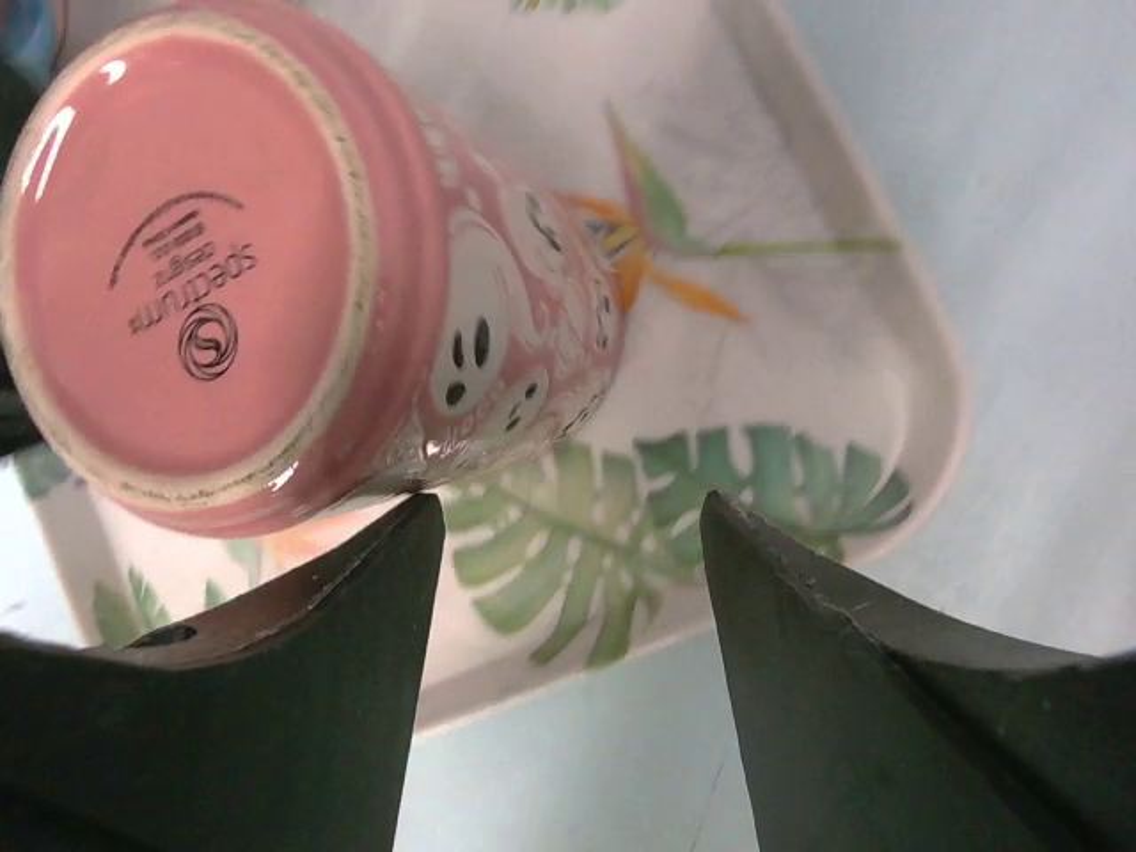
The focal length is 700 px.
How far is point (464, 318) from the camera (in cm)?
10.7
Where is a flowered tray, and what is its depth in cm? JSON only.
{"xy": [790, 380], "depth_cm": 19.1}
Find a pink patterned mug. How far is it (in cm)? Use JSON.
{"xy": [281, 302], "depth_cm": 9.6}
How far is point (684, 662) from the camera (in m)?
0.205
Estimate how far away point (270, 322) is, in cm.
9.6
